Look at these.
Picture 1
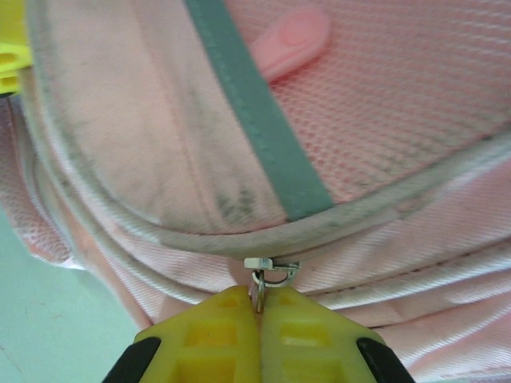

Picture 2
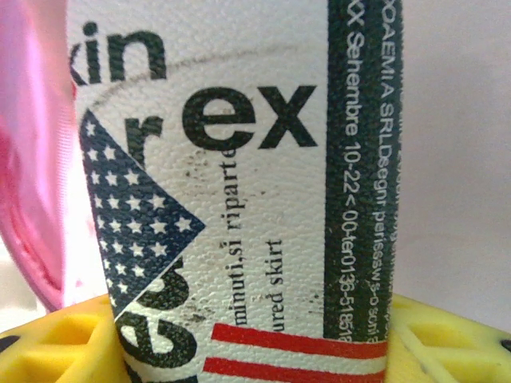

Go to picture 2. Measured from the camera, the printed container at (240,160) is 5.7 centimetres away.
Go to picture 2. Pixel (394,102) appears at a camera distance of 5.6 centimetres.
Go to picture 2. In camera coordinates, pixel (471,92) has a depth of 10.8 centimetres.
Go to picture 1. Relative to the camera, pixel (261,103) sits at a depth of 7.3 centimetres.
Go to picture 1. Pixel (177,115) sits 8.1 centimetres from the camera.
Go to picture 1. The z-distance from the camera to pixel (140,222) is 8.0 centimetres.
